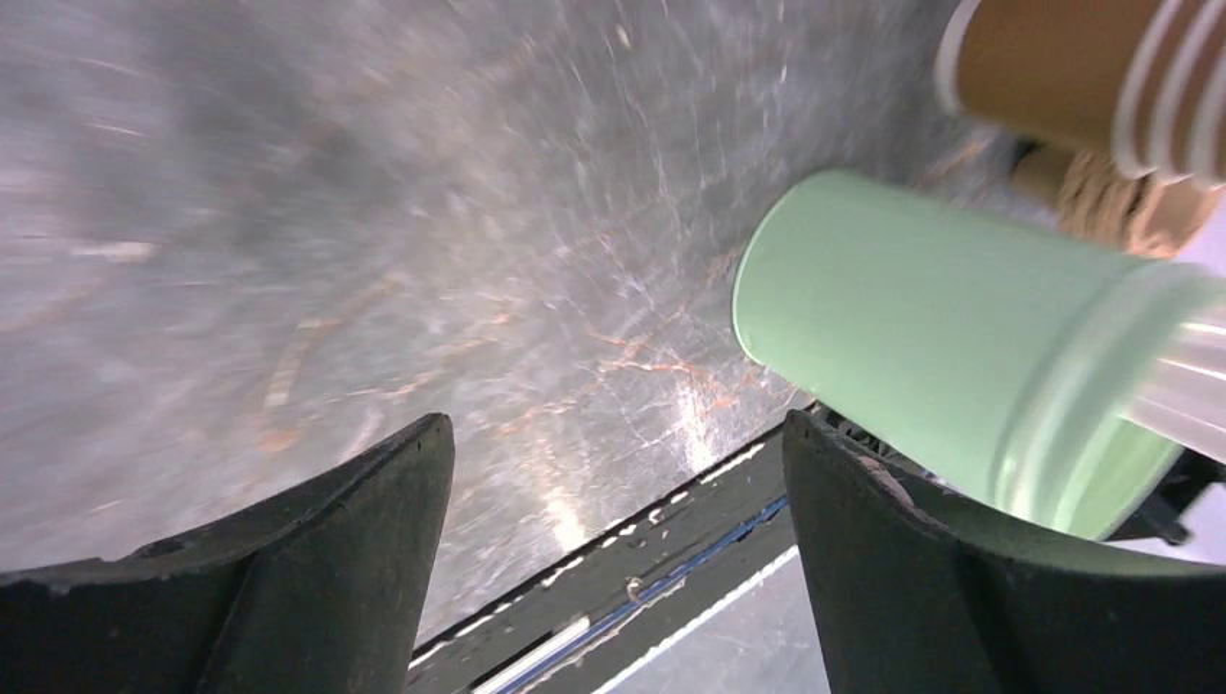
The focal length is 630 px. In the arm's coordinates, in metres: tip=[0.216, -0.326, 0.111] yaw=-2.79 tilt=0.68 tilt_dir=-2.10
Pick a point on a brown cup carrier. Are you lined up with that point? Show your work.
Brown cup carrier: at (1138, 216)
Spot straight below the gripper: (468, 293)
Error right in the image ≈ 0.333 m
Error up in the image ≈ -0.002 m
Image right, in the arm's axes = (cos(yaw), sin(yaw)) = (cos(-2.79), sin(-2.79)) = (-0.939, -0.344)
Image up, in the arm's axes = (-sin(yaw), cos(yaw)) = (0.344, -0.939)
Move = error right × image right + error up × image up = 0.333 × (-0.939, -0.344) + (-0.002) × (0.344, -0.939) = (-0.313, -0.113) m
Target = tip + move = (0.216, -0.326) + (-0.313, -0.113) = (-0.097, -0.439) m
Length of the move = √((-0.313)² + (-0.113)²) = 0.333 m
Lined up (within 0.02 m)? 0.333 ≥ 0.02, so no
